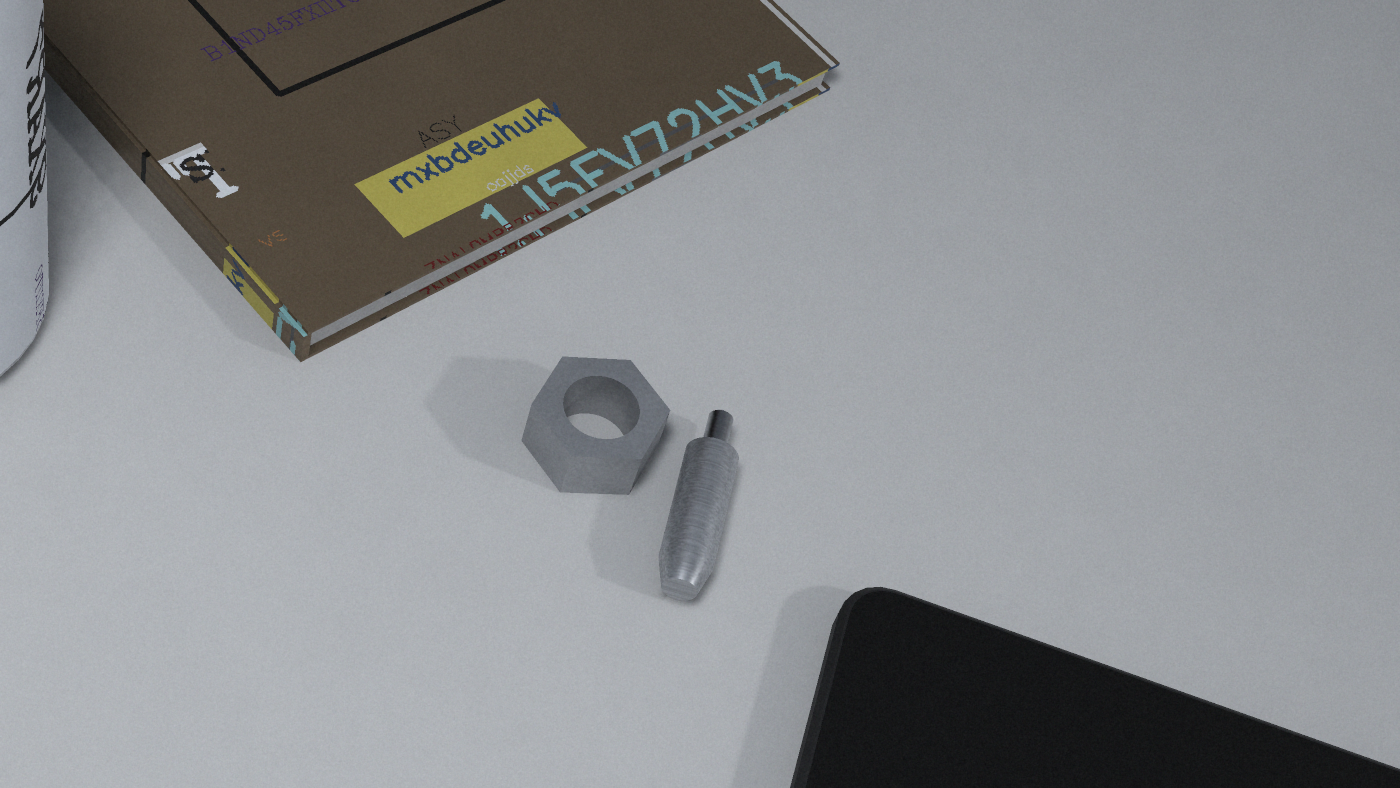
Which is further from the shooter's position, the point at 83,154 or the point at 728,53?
the point at 728,53

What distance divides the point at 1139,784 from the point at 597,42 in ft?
0.713

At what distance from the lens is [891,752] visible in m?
0.414

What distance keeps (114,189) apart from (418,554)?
0.367 feet

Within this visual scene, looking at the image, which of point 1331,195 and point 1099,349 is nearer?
point 1099,349

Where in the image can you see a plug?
(698, 509)

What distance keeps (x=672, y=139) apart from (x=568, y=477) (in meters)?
0.100

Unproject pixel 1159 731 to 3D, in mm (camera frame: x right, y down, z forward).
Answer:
(94, 69, 431)

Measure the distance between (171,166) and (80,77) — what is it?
0.033 m

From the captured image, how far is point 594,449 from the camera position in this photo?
0.434m

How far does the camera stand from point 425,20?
503 mm

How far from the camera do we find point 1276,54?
1.918 feet

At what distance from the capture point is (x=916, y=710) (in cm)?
42.1

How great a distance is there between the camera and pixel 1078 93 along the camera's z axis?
55.6 cm

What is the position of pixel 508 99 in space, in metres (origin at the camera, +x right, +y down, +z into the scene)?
(-0.045, -0.069, 0.493)

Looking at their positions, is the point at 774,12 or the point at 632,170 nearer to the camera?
the point at 632,170

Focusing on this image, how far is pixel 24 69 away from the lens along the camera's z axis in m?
0.369

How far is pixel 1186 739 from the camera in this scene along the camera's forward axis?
43.1cm
